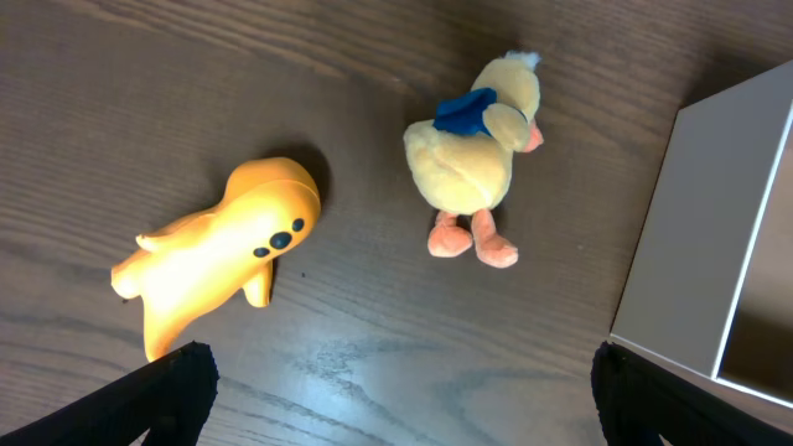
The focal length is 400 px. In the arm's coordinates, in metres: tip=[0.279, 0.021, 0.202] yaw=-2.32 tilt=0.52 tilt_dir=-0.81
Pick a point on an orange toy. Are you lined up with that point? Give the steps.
Orange toy: at (205, 258)
Spot straight below the gripper: (388, 284)
Gap right in the image ~ -0.112 m
Gap up in the image ~ 0.021 m
Image right, in the arm's axes = (cos(yaw), sin(yaw)) = (cos(-2.32), sin(-2.32)) = (-0.681, -0.732)
Image up, in the arm's axes = (-sin(yaw), cos(yaw)) = (0.732, -0.681)
Move = gap right * image right + gap up * image up = -0.112 * (-0.681, -0.732) + 0.021 * (0.732, -0.681) = (0.092, 0.068) m
New position = tip + move = (0.279, 0.021) + (0.092, 0.068) = (0.371, 0.089) m
Distance to move = sqrt(0.092**2 + 0.068**2) = 0.114 m
Lined up (within 0.02 m)? 0.114 >= 0.02, so no
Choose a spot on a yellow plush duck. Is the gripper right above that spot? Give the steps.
Yellow plush duck: at (461, 144)
Spot straight below the gripper: (388, 284)
Gap right in the image ~ 0.044 m
Gap up in the image ~ 0.093 m
Image right, in the arm's axes = (cos(yaw), sin(yaw)) = (cos(-2.32), sin(-2.32)) = (-0.681, -0.732)
Image up, in the arm's axes = (-sin(yaw), cos(yaw)) = (0.732, -0.681)
Move = gap right * image right + gap up * image up = 0.044 * (-0.681, -0.732) + 0.093 * (0.732, -0.681) = (0.038, -0.096) m
New position = tip + move = (0.279, 0.021) + (0.038, -0.096) = (0.317, -0.075) m
Distance to move = sqrt(0.038**2 + (-0.096)**2) = 0.103 m
Lined up (within 0.02 m)? 0.103 >= 0.02, so no
